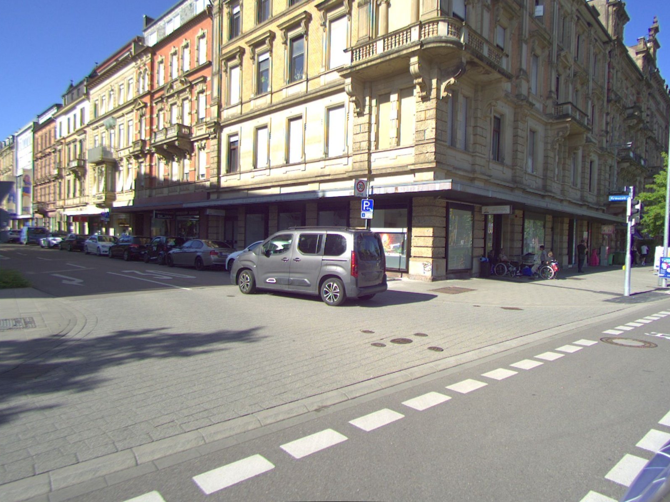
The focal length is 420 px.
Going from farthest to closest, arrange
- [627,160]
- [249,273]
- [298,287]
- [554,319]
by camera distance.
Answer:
1. [627,160]
2. [249,273]
3. [298,287]
4. [554,319]

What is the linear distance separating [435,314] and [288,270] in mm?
3731

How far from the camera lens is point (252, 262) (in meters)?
11.1

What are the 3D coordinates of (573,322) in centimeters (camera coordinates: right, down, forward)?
(472, 136, 823)

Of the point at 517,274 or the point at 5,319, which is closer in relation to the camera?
the point at 5,319

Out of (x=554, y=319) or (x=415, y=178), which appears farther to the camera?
(x=415, y=178)

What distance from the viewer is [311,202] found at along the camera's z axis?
2016cm

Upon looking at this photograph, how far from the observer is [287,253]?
10443mm

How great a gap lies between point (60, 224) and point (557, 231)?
53.7m

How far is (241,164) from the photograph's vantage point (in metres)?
24.3

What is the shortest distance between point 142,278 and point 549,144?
21.7 m

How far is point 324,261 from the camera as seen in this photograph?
979cm

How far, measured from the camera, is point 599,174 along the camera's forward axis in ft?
100

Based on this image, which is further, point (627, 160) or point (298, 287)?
point (627, 160)

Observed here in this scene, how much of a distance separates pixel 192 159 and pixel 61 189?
101 feet

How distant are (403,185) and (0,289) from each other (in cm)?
1207

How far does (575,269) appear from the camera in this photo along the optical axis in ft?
77.7

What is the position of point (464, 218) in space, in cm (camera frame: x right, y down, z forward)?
(558, -134, 1787)

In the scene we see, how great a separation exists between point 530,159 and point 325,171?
433 inches

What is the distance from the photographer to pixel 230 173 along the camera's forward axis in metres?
25.1

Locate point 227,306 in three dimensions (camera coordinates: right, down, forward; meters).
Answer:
(-2.31, 1.16, 8.98)

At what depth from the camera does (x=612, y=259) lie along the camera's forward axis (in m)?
31.4

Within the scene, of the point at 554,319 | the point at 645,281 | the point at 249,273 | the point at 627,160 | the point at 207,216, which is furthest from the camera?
the point at 627,160
